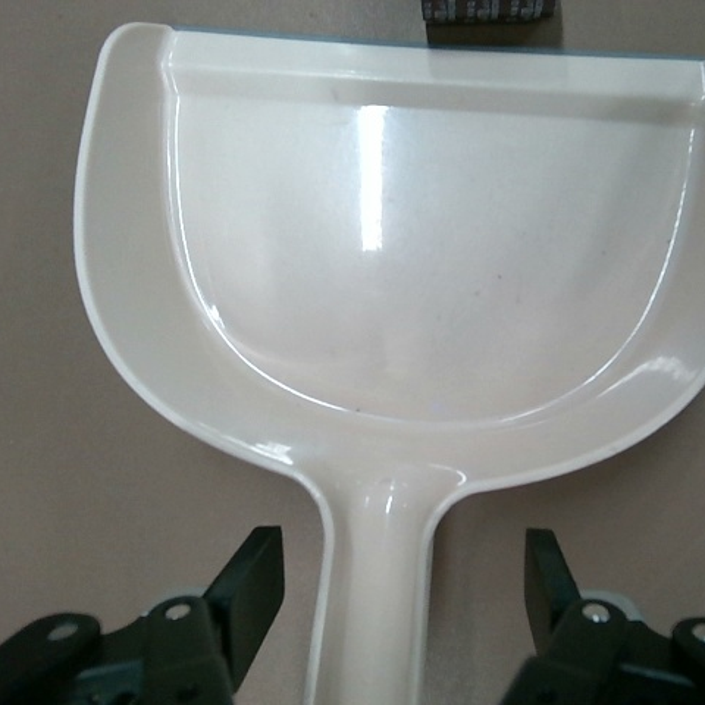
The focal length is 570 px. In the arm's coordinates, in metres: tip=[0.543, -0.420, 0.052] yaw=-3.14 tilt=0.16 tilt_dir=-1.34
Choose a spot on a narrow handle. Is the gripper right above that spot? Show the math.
Narrow handle: at (369, 635)
Where the gripper would land: (402, 574)
Gap right in the picture ≈ -0.007 m
Gap up in the picture ≈ -0.012 m
Picture right, in the arm's axes = (cos(yaw), sin(yaw)) = (cos(-3.14), sin(-3.14)) = (-1.000, -0.002)
Picture up, in the arm's axes = (-sin(yaw), cos(yaw)) = (0.002, -1.000)
Move = gap right * picture right + gap up * picture up = -0.007 * (-1.000, -0.002) + (-0.012) * (0.002, -1.000) = (0.007, 0.012) m
Target = tip + move = (0.543, -0.420) + (0.007, 0.012) = (0.550, -0.408) m
Length of the move = sqrt(0.007^2 + 0.012^2) = 0.014 m
Lined up (within 0.02 m)? 0.014 < 0.02, so yes
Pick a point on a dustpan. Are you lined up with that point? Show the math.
Dustpan: at (414, 278)
Where the gripper would land: (402, 574)
Gap right in the picture ≈ 0.002 m
Gap up in the picture ≈ 0.096 m
Picture right, in the arm's axes = (cos(yaw), sin(yaw)) = (cos(-3.14), sin(-3.14)) = (-1.000, -0.002)
Picture up, in the arm's axes = (-sin(yaw), cos(yaw)) = (0.002, -1.000)
Move = gap right * picture right + gap up * picture up = 0.002 * (-1.000, -0.002) + 0.096 * (0.002, -1.000) = (-0.002, -0.096) m
Target = tip + move = (0.543, -0.420) + (-0.002, -0.096) = (0.541, -0.516) m
Length of the move = sqrt((-0.002)^2 + (-0.096)^2) = 0.096 m
Lined up (within 0.02 m)? 0.096 >= 0.02, so no
